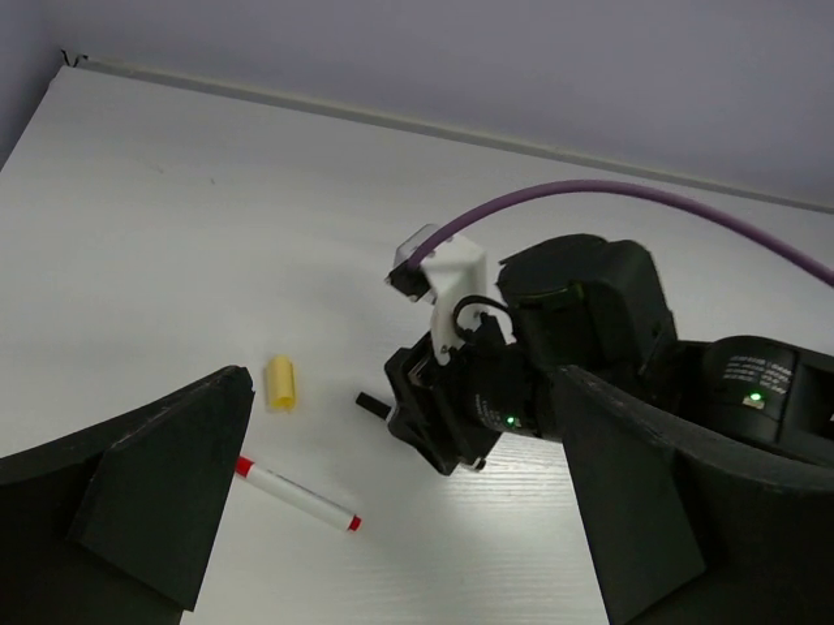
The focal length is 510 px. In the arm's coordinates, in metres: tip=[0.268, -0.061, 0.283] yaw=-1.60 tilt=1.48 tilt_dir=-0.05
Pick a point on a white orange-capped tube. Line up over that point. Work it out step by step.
White orange-capped tube: at (270, 482)
Spot straight below the gripper: (324, 544)
Gap right in the image ≈ -0.045 m
Gap up in the image ≈ 0.041 m
Image right, in the arm's axes = (cos(yaw), sin(yaw)) = (cos(-1.60), sin(-1.60)) = (-0.029, -1.000)
Image up, in the arm's axes = (-sin(yaw), cos(yaw)) = (1.000, -0.029)
Move = gap right * image right + gap up * image up = -0.045 * (-0.029, -1.000) + 0.041 * (1.000, -0.029) = (0.042, 0.044) m
New position = tip + move = (0.268, -0.061) + (0.042, 0.044) = (0.310, -0.017) m
Length of the move = sqrt(0.042^2 + 0.044^2) = 0.061 m
Lined up already (within 0.02 m)? 0.061 >= 0.02, so no
